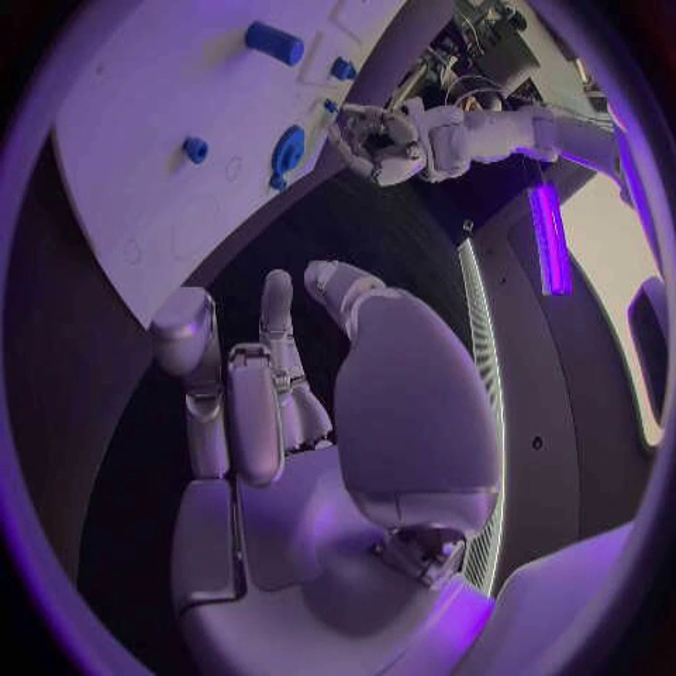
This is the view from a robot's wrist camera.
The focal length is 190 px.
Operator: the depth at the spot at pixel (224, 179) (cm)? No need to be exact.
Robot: around 15 cm
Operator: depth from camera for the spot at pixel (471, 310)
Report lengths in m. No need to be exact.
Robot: around 2.17 m
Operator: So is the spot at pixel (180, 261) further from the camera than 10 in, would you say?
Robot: nope
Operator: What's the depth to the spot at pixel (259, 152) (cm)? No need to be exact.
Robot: around 17 cm
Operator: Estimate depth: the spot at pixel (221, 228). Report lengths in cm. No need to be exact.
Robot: around 21 cm
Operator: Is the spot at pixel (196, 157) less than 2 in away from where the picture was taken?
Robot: nope
